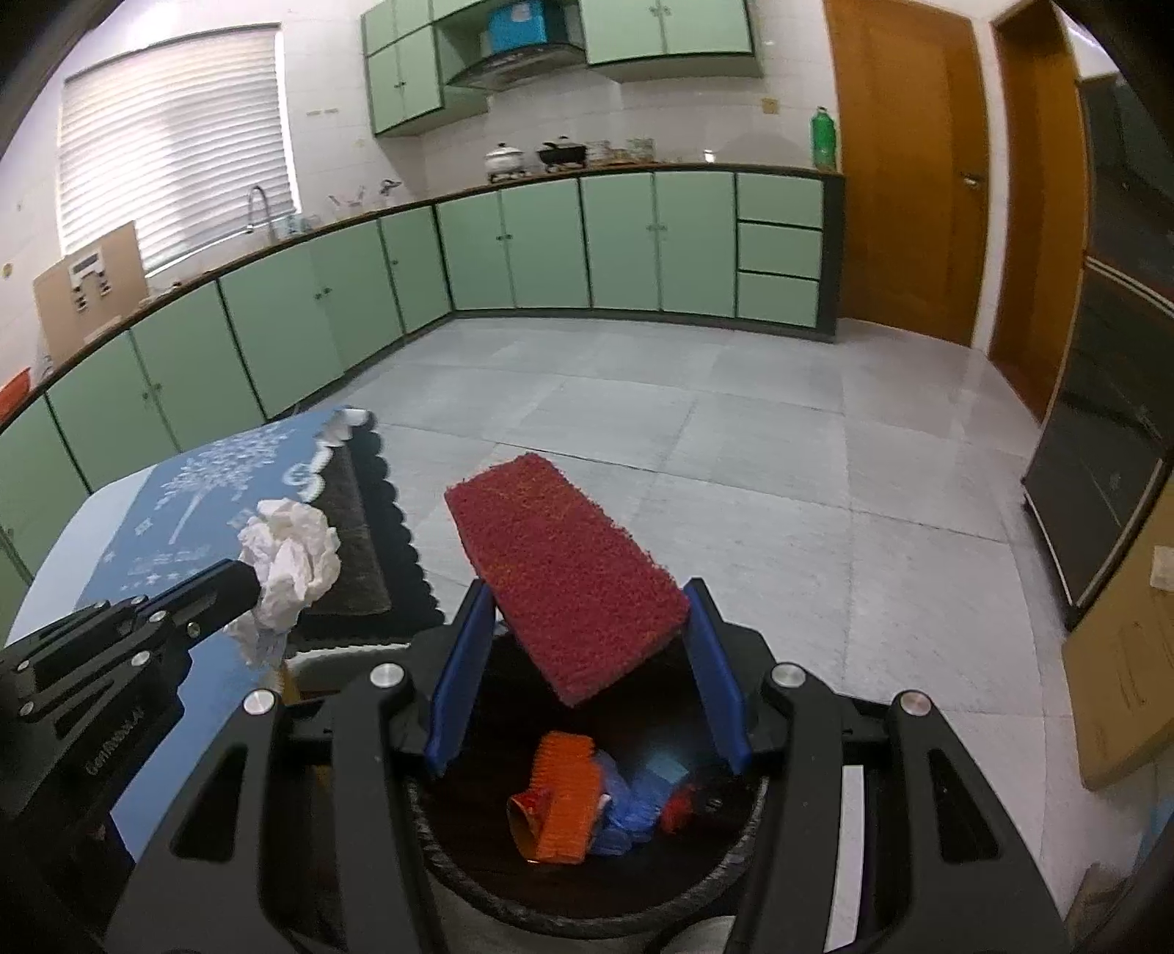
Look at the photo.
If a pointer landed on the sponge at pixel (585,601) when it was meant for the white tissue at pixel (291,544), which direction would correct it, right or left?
left

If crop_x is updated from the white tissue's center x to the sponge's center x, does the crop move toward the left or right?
right

